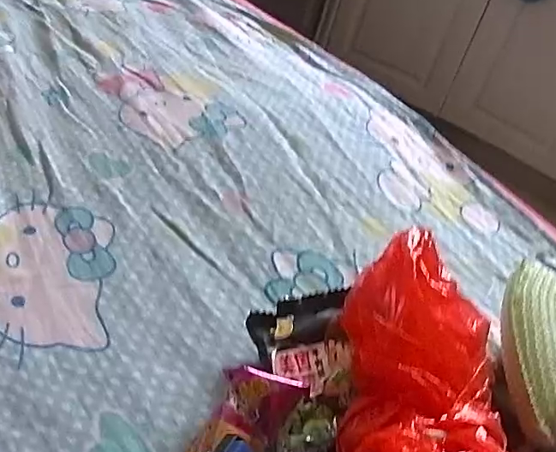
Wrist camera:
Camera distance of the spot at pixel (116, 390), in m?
Approximately 0.197 m.

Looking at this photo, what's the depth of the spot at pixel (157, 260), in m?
About 0.252 m from the camera.

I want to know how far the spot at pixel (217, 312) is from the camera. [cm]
Estimated at 23.5 cm.

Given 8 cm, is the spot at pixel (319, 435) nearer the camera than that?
No.

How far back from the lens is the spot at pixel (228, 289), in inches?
Looks like 9.7 in.

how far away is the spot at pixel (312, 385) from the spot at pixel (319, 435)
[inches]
I'd say 0.8 in.

